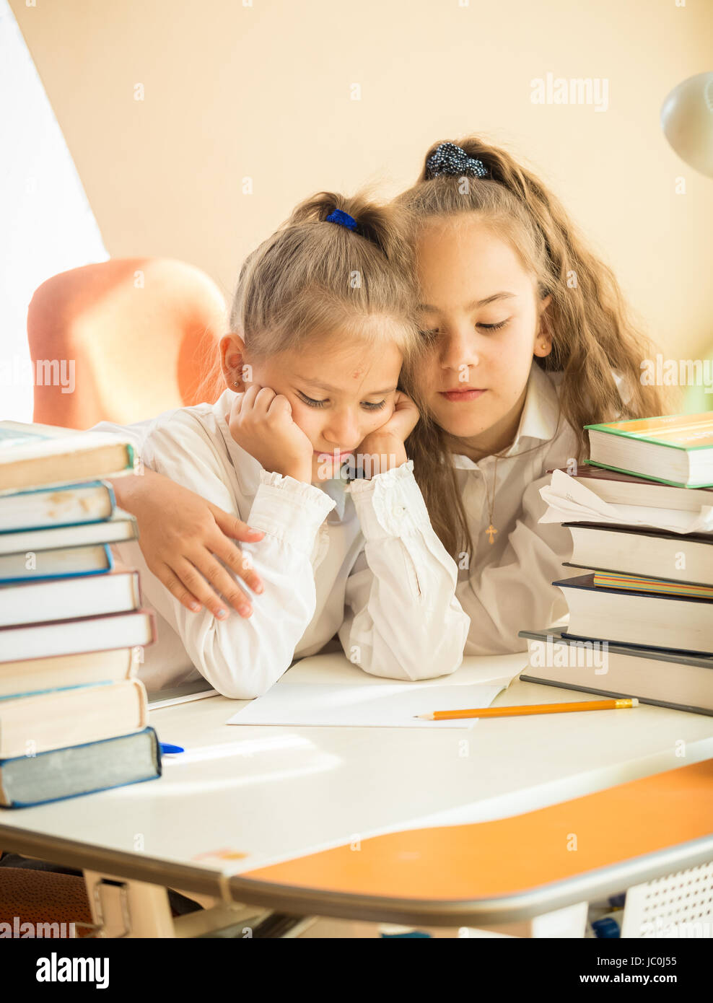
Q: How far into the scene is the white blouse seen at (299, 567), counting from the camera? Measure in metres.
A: ~1.230m
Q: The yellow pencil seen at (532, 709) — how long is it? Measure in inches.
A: ~6.3in
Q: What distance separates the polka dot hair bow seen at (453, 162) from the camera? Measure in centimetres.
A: ~142.0cm
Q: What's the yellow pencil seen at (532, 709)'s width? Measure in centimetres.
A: ~0.6cm
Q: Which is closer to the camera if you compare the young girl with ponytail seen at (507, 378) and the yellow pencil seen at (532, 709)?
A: The yellow pencil
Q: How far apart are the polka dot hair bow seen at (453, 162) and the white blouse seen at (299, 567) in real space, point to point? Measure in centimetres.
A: ~42.9cm
